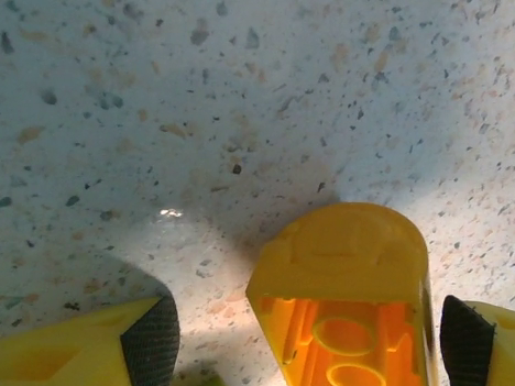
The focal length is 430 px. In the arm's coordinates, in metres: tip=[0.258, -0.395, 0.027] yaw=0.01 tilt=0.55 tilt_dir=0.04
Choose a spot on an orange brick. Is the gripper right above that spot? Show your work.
Orange brick: pixel (342, 313)
Going straight down, the gripper lands at: (309, 321)
Gap right in the image: about 0.000 m
Gap up in the image: about 0.012 m
Image right, in the arm's axes = (cos(yaw), sin(yaw)) = (cos(0.01), sin(0.01)) = (1.000, 0.010)
Image up, in the arm's axes = (-sin(yaw), cos(yaw)) = (-0.010, 1.000)
Move = gap right * image right + gap up * image up = 0.000 * (1.000, 0.010) + 0.012 * (-0.010, 1.000) = (0.000, 0.012) m
Goal = tip + move = (0.258, -0.395) + (0.000, 0.012) = (0.258, -0.383) m
Distance to move = sqrt(0.000^2 + 0.012^2) = 0.012 m
Lined up (within 0.02 m)? 0.012 < 0.02, so yes
